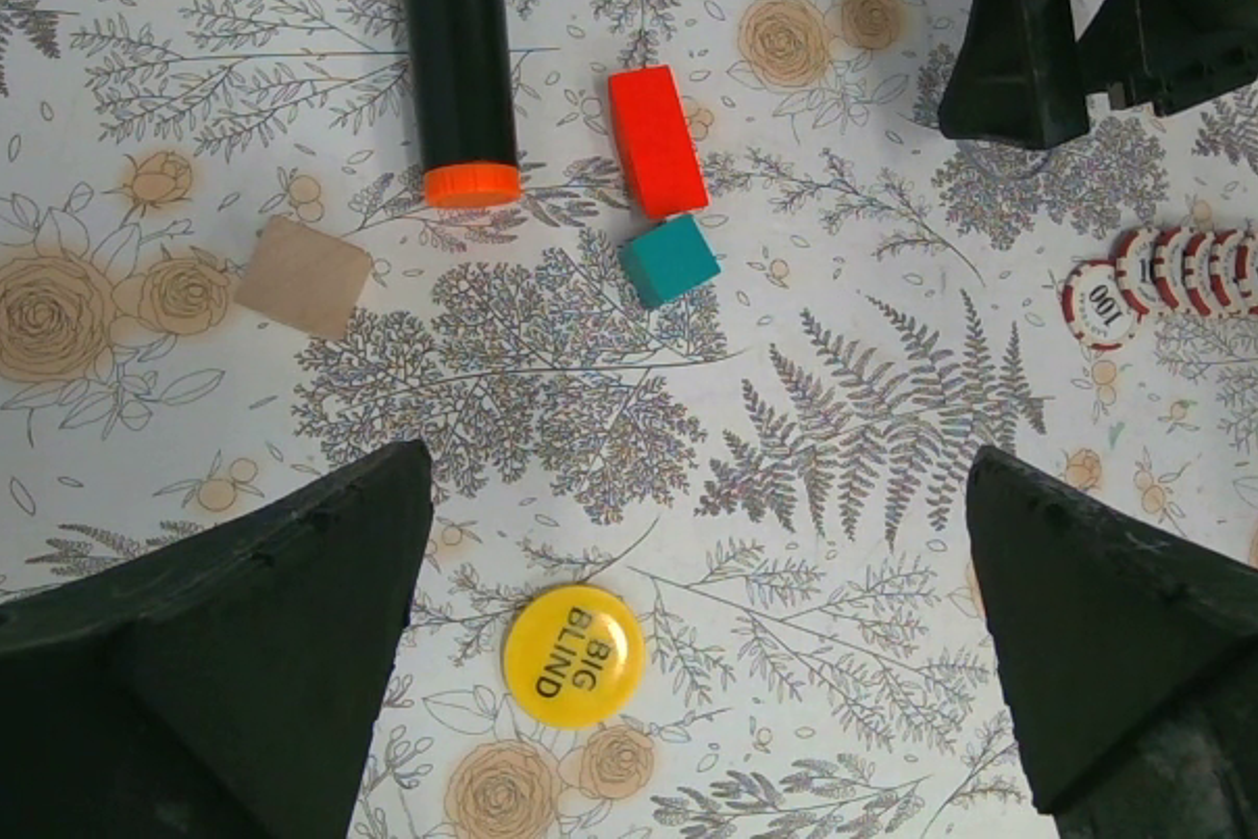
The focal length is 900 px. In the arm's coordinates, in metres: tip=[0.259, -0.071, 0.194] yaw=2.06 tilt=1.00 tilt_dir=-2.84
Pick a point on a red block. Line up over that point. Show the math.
Red block: pixel (659, 161)
Spot straight below the gripper: (556, 450)
Error right in the image: about 0.033 m
Error up in the image: about 0.105 m
Image right, in the arm's axes = (cos(yaw), sin(yaw)) = (cos(2.06), sin(2.06)) = (-0.470, 0.883)
Image up, in the arm's axes = (-sin(yaw), cos(yaw)) = (-0.883, -0.470)
Move = error right * image right + error up * image up = 0.033 * (-0.470, 0.883) + 0.105 * (-0.883, -0.470) = (-0.108, -0.020) m
New position = tip + move = (0.259, -0.071) + (-0.108, -0.020) = (0.151, -0.091) m
Distance to move = sqrt((-0.108)^2 + (-0.020)^2) = 0.110 m
Lined up before moving (within 0.02 m)? 0.110 >= 0.02, so no
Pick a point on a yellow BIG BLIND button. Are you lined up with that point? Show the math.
Yellow BIG BLIND button: pixel (573, 646)
Spot straight below the gripper: (556, 450)
Error right in the image: about 0.006 m
Error up in the image: about -0.069 m
Image right, in the arm's axes = (cos(yaw), sin(yaw)) = (cos(2.06), sin(2.06)) = (-0.470, 0.883)
Image up, in the arm's axes = (-sin(yaw), cos(yaw)) = (-0.883, -0.470)
Move = error right * image right + error up * image up = 0.006 * (-0.470, 0.883) + (-0.069) * (-0.883, -0.470) = (0.058, 0.038) m
New position = tip + move = (0.259, -0.071) + (0.058, 0.038) = (0.317, -0.033) m
Distance to move = sqrt(0.058^2 + 0.038^2) = 0.069 m
Lined up (within 0.02 m)? 0.069 >= 0.02, so no
